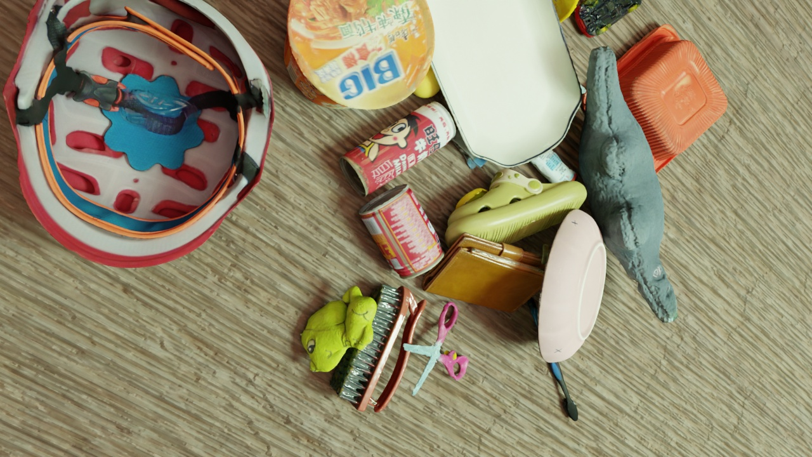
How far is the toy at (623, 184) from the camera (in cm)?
74.0
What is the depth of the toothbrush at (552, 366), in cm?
79.1
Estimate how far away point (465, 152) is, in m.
0.711
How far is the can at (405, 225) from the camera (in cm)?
67.1
